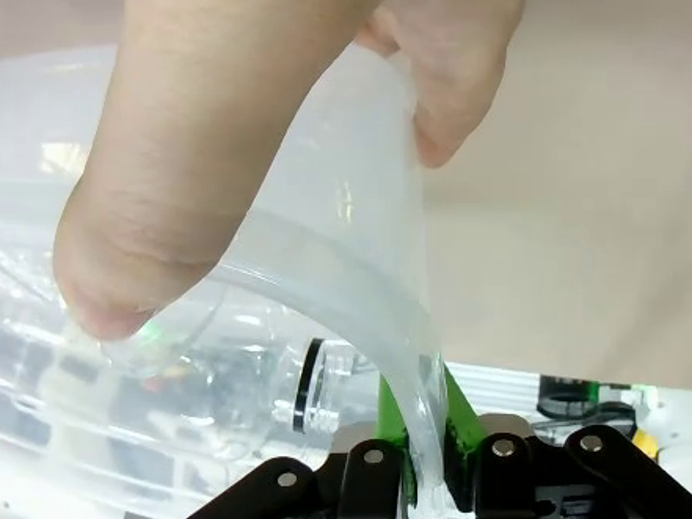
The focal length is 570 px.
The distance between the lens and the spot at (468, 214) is 35.2 centimetres.
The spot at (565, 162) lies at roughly 29.7 centimetres from the camera.
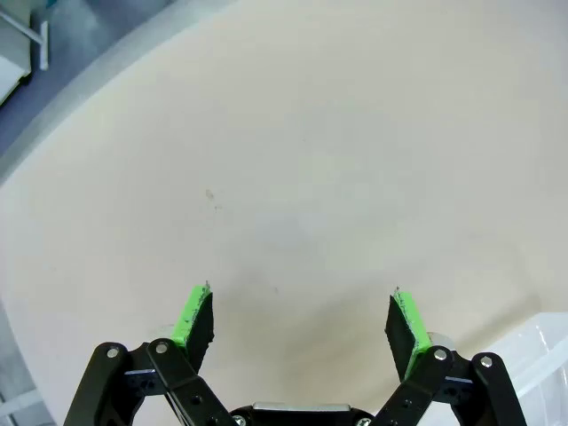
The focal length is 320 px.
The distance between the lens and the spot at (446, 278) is 22.1 centimetres.
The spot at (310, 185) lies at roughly 24.4 centimetres from the camera.
